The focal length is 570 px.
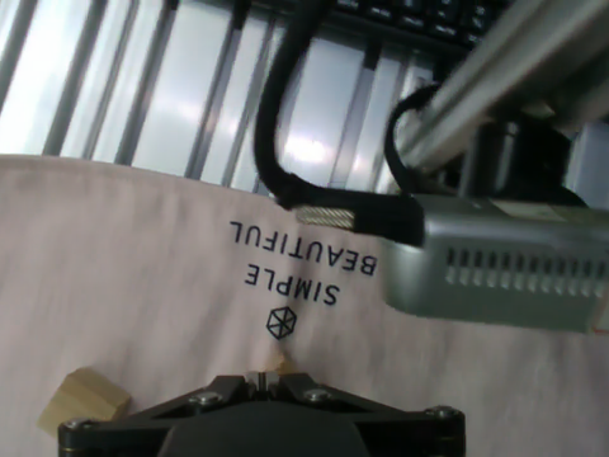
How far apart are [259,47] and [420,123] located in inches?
4.54

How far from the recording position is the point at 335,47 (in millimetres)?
330

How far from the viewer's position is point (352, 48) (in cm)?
33.1

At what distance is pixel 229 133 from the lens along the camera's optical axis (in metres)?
0.32

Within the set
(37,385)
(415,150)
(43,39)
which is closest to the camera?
(415,150)

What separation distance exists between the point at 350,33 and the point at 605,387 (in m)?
0.24

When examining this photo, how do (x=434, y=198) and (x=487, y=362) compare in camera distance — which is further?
(x=487, y=362)

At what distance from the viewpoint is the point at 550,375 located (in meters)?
0.31

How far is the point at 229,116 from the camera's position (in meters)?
0.32

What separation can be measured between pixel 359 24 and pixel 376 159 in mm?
74

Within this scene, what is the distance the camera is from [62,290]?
1.009ft

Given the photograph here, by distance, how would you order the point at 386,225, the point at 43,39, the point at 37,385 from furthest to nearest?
the point at 43,39 > the point at 37,385 > the point at 386,225

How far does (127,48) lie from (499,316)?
0.888 feet

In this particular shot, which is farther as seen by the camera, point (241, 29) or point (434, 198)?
point (241, 29)

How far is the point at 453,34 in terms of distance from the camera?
31.3 centimetres

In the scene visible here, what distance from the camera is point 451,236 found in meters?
0.13

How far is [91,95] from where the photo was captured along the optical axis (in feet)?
1.06

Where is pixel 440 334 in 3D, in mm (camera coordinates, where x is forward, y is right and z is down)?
(314, 73, 57)

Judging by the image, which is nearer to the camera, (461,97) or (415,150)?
(461,97)

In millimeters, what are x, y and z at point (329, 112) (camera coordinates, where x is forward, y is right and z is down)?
(327, 14, -66)

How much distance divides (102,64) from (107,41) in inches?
0.54

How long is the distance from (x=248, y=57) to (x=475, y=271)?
23.6cm

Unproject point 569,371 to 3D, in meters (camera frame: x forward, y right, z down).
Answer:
(0.314, 0.140, 0.076)
